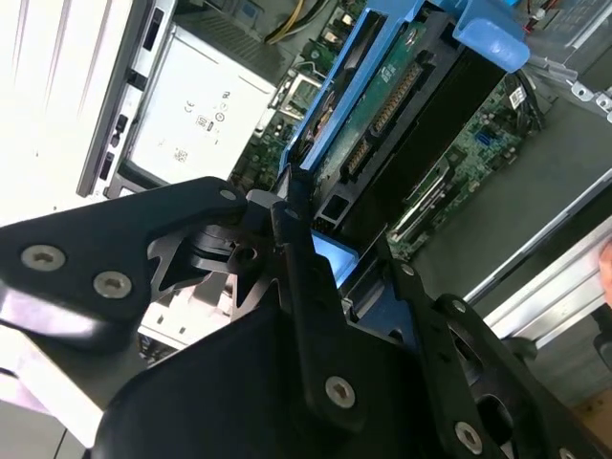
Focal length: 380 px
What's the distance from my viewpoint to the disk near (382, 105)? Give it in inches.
About 4.6 inches
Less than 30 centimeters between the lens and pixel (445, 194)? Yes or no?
No
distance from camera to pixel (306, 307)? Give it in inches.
About 3.1 inches
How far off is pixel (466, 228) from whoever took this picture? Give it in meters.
About 0.417 meters
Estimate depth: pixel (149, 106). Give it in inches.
About 10.9 inches
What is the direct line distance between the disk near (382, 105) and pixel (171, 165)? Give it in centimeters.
About 22.7 centimeters
